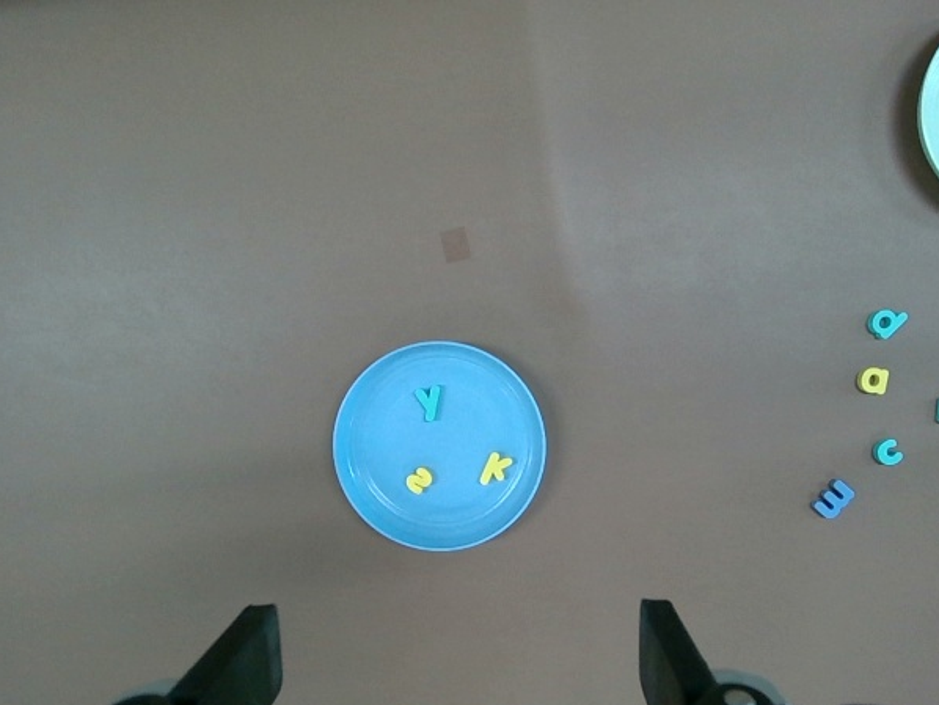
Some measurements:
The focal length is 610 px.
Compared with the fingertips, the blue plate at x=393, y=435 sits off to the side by 9.4 centimetres to the left.
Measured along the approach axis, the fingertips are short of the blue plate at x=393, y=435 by 41.8 centimetres.
